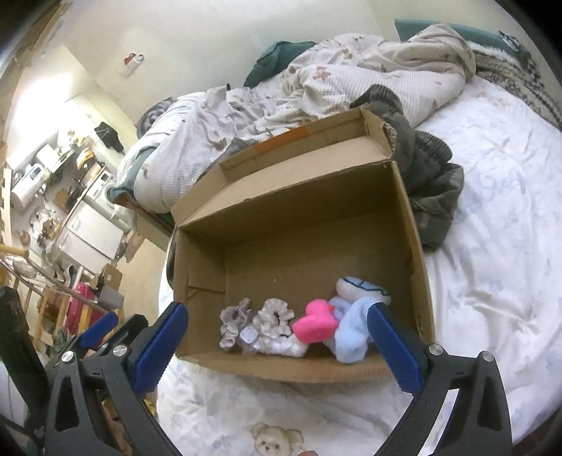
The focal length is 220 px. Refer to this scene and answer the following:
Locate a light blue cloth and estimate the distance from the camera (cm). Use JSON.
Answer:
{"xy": [353, 333], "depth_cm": 17.6}

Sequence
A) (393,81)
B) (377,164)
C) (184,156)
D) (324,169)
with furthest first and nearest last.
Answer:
1. (184,156)
2. (393,81)
3. (324,169)
4. (377,164)

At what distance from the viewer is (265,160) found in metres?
0.380

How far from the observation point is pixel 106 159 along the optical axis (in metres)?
2.167

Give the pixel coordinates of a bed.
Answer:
(492, 246)

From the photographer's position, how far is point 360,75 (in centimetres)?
35.7

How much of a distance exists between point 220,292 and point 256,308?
0.226 feet

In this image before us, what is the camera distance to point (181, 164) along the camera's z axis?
504mm

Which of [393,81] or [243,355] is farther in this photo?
[393,81]

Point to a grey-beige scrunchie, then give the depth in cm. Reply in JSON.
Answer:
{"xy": [234, 324], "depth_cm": 28.6}

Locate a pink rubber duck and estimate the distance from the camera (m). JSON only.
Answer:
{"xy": [314, 324], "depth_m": 0.205}

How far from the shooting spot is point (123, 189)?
0.479 metres

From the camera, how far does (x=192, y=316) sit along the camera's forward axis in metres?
0.271

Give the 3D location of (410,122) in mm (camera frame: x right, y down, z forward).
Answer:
(273, -251, 338)

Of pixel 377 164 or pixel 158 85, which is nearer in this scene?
pixel 377 164

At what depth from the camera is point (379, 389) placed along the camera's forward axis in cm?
18.2

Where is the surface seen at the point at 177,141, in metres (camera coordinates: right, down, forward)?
(-0.314, -0.314, 0.558)

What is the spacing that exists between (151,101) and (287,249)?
1763 millimetres

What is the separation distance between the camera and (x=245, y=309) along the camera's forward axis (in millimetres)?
306

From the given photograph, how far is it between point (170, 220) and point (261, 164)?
39.0 centimetres

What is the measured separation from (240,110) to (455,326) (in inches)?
36.45
